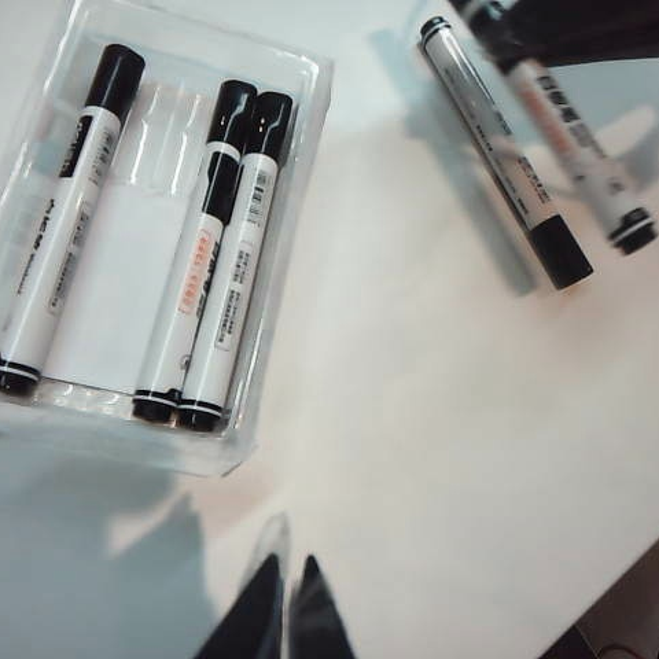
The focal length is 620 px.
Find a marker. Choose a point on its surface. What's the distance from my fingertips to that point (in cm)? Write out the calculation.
Where the fingertips would meet: at (289, 581), depth: about 9.5 cm
Marker: at (41, 291), depth: about 21.5 cm
Forward = object depth - fingertip depth = 21.5 - 9.5 = 12.0 cm
Right of the fingertips: about -9.7 cm
Down from the fingertips: about -5.1 cm
Total distance = sqrt(forward^2 + right^2 + down^2) = sqrt(12.0^2 + (-9.7)^2 + (-5.1)^2) = 16.3 cm
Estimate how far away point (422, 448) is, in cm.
25.0
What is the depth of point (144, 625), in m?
0.207
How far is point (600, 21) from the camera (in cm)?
20.9
